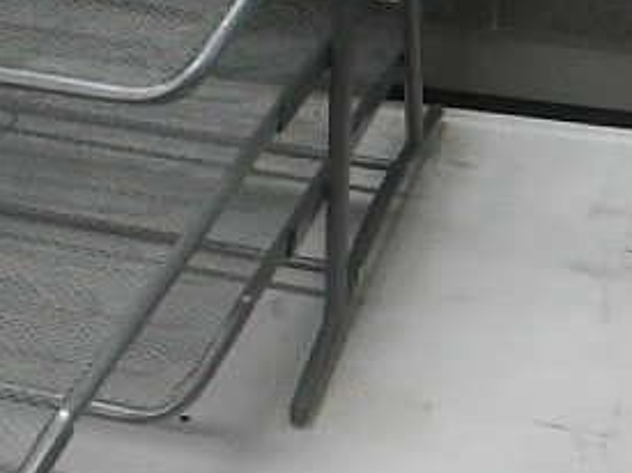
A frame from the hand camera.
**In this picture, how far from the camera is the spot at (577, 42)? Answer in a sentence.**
The depth is 658 millimeters.

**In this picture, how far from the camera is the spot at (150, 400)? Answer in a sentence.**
The depth is 430 millimeters.

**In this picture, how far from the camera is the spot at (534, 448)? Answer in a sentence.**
The depth is 460 millimeters.

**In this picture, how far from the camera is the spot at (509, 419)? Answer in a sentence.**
The depth is 475 millimeters.

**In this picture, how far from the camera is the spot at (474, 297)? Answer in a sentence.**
The depth is 548 millimeters.

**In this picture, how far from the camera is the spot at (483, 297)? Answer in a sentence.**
The depth is 547 millimeters.

